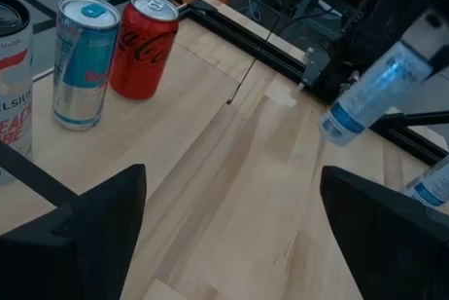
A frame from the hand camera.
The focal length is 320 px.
Lateral offset, tool tip to the canned beverage at column 146, row 40?
left 8.4 centimetres
how much to nudge the hand left or right for the blue-silver can at column 87, row 18
left 11.8 centimetres
In gripper-forward terms, how far away is the blue-silver can at column 87, row 18 from the tips?
about 18.9 centimetres
How far should I advance the hand so its fingertips are level with the canned beverage at column 146, row 40?
about 26.4 centimetres
